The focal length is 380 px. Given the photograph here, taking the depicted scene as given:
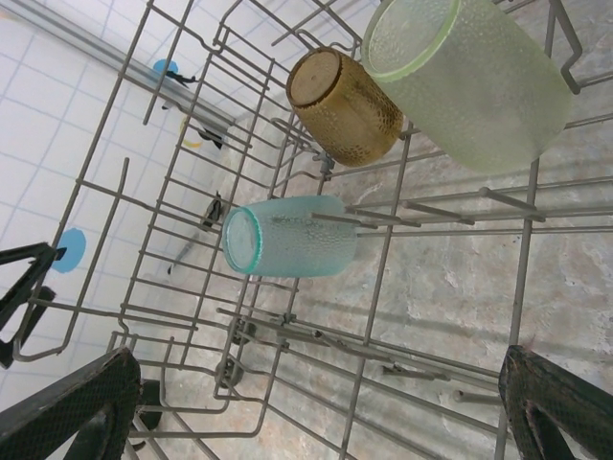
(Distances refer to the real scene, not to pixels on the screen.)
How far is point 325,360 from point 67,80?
697 millimetres

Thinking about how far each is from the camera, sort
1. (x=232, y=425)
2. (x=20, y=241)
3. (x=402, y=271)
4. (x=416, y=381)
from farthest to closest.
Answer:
(x=20, y=241) > (x=232, y=425) > (x=402, y=271) > (x=416, y=381)

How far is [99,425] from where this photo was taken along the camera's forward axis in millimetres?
83

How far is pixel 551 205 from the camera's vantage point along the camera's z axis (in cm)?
25.3

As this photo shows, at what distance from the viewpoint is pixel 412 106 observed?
0.203 meters

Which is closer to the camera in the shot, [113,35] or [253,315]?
[253,315]

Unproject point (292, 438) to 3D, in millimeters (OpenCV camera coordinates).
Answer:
(-17, 201, 361)

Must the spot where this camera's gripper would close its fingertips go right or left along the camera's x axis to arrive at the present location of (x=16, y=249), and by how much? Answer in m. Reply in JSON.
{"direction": "left", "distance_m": 0.242}

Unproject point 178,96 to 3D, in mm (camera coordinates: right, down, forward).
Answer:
(-278, -284, 789)

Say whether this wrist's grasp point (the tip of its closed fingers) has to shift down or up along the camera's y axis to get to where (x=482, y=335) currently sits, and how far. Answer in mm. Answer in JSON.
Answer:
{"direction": "down", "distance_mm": 38}

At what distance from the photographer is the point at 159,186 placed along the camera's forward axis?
2.601 ft

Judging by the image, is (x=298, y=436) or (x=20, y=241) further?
(x=20, y=241)

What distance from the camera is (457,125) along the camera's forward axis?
20.5 centimetres

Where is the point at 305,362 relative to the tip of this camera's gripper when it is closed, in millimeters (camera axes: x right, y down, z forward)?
(-7, 101, 290)

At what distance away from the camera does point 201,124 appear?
84.5 cm

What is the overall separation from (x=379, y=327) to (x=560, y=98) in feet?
0.702

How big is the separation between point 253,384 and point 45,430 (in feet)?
1.309

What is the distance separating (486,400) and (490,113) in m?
0.177

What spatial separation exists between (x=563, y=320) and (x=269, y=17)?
0.522 m

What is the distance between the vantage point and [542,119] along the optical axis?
8.23 inches

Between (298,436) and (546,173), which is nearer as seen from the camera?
(546,173)

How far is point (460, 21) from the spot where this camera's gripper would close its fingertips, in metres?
0.159

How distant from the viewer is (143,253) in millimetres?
402

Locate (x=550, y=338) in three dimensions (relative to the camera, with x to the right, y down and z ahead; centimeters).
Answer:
(14.7, 6.6, 22.7)

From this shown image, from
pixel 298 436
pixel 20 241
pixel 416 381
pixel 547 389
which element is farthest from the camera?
pixel 20 241

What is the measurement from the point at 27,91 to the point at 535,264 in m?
0.812

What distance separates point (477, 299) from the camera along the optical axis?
27.0cm
